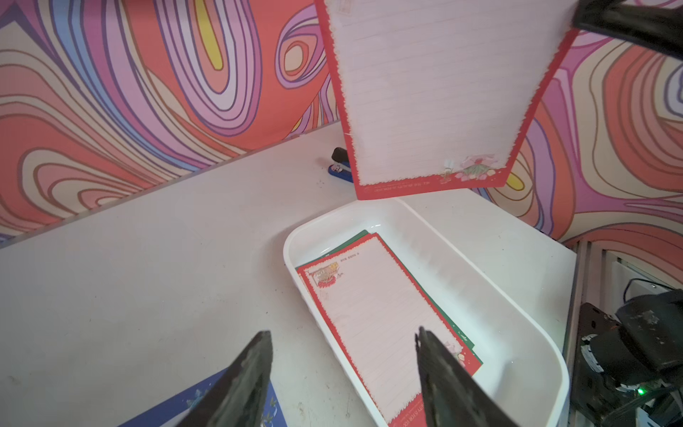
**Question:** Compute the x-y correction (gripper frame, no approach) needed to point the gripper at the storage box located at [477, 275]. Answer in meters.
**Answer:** right by 0.206, down by 0.160

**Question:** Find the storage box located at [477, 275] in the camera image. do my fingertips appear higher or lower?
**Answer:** lower

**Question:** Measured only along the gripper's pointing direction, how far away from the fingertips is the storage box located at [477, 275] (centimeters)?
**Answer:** 21.9

